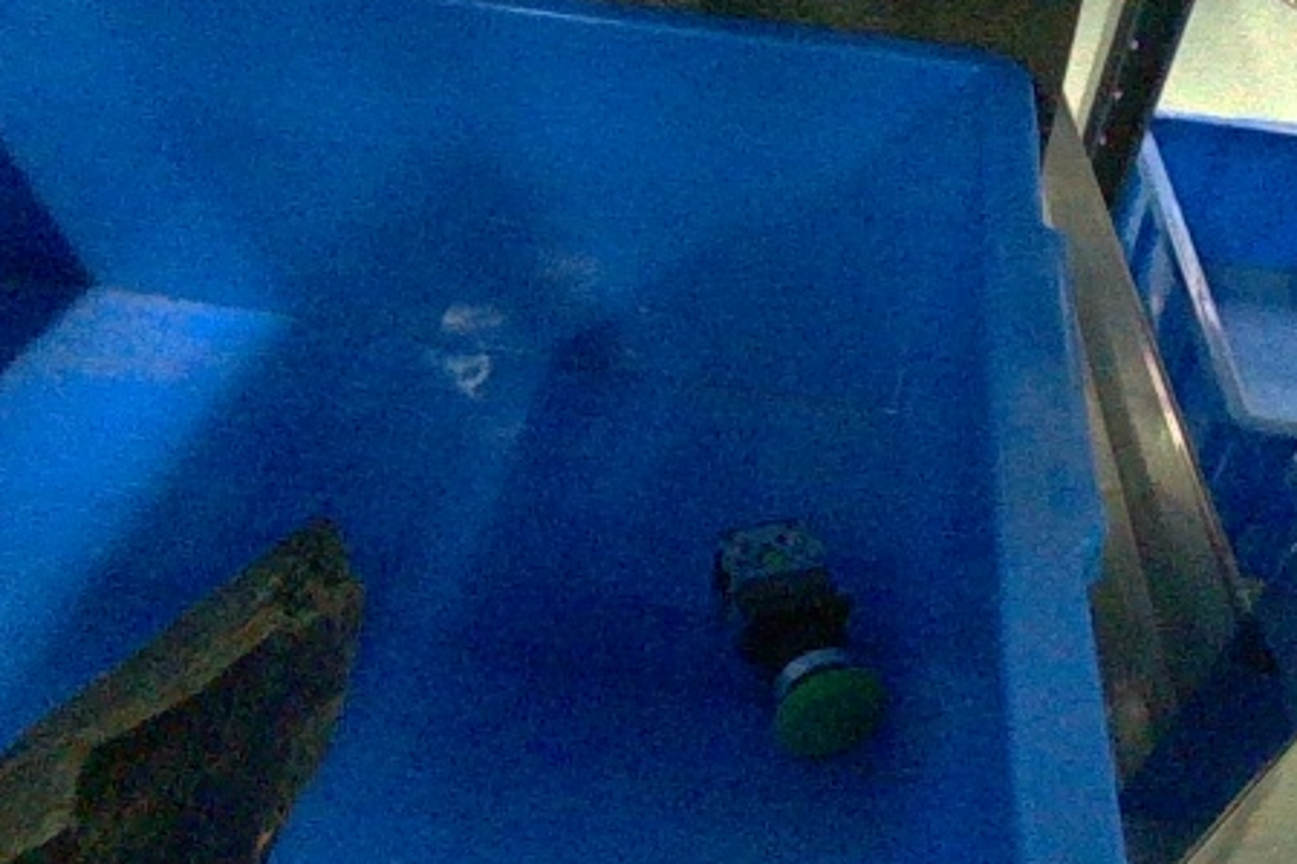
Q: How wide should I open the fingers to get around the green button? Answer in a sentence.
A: I'd put it at 0.033 m.
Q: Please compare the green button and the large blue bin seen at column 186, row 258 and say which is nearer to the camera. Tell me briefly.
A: Closer: the green button
